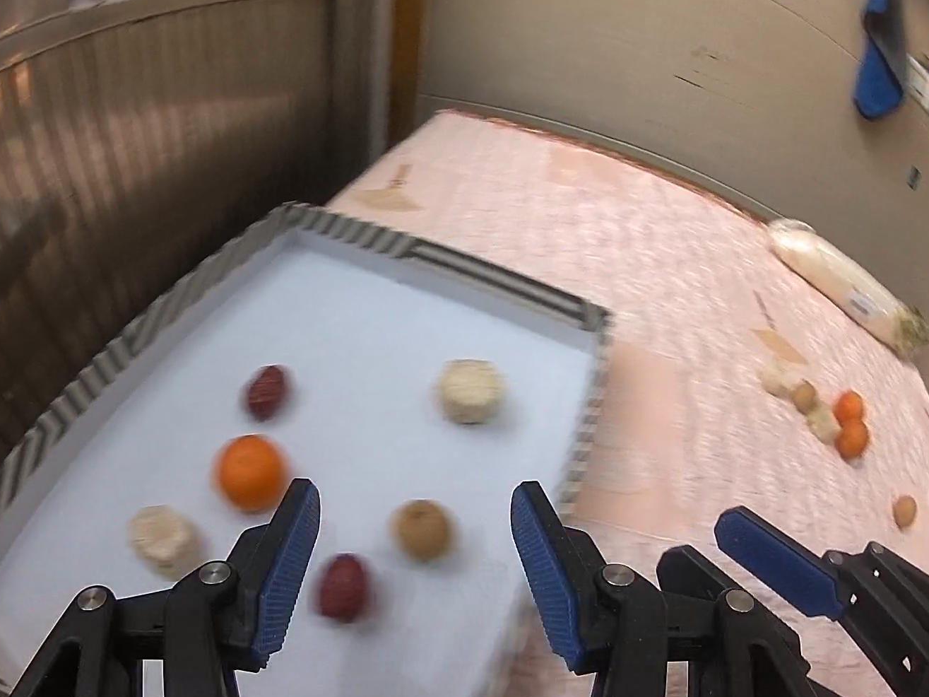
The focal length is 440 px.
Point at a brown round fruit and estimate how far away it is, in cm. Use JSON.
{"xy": [422, 528], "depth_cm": 15.8}
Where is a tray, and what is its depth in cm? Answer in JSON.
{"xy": [360, 338], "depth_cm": 24.6}
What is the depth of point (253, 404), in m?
0.20
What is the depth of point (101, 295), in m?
0.29
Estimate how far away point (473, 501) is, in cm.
18.9
